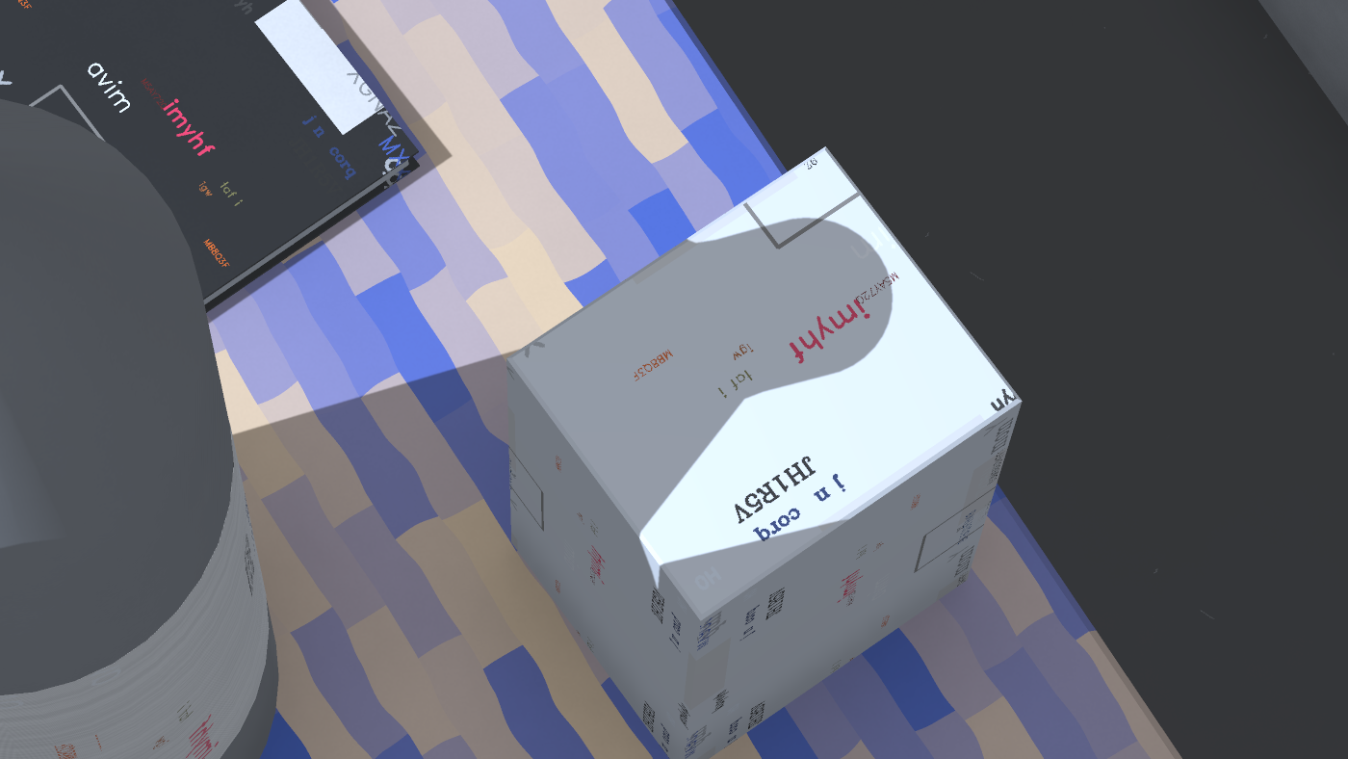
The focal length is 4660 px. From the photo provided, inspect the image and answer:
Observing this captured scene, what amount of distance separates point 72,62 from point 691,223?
0.476 ft

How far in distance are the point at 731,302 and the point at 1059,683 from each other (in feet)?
0.511

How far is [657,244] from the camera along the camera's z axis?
105.6 cm

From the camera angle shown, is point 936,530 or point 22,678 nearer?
point 22,678

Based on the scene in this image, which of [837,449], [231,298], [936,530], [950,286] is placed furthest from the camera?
[950,286]

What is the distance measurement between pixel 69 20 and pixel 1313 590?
0.733m

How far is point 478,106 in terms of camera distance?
3.496 ft

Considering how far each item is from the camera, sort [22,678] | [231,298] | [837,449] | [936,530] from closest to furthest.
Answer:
[22,678], [837,449], [936,530], [231,298]

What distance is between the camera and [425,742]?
1.018 m

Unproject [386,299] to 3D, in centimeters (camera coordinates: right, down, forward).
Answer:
(-6.5, -1.8, 105.0)

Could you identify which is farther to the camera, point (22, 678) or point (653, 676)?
point (653, 676)

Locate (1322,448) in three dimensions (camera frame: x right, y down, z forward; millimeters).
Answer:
(235, 25, 1691)

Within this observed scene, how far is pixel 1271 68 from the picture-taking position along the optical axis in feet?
5.701

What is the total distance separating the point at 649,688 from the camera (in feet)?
3.241

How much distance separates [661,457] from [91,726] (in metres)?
0.121

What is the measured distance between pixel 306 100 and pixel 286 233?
0.106 feet

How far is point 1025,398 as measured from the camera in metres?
1.694

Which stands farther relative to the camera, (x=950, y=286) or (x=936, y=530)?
(x=950, y=286)

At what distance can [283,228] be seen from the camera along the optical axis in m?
1.045

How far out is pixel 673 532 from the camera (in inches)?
35.46

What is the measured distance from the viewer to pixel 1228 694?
1.661 m

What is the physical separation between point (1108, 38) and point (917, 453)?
0.853 m

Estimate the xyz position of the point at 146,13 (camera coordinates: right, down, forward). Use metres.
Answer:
(-0.120, -0.083, 1.060)
